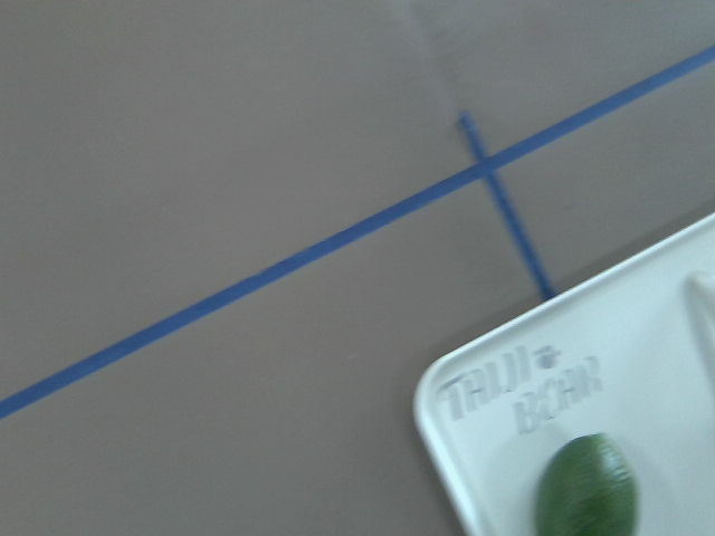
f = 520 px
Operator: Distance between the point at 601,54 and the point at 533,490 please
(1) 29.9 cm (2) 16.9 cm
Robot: 1
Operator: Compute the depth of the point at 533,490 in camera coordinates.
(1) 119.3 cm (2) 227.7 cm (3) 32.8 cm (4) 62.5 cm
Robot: 3
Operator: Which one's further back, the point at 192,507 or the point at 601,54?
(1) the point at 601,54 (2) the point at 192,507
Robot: 1
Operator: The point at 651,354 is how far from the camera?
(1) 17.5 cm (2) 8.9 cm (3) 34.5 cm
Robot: 3
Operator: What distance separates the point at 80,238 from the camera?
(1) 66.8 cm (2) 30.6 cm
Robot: 2
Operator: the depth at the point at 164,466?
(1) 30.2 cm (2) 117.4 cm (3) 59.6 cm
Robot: 1
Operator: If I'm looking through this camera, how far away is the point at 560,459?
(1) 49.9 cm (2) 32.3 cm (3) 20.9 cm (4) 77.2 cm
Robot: 2
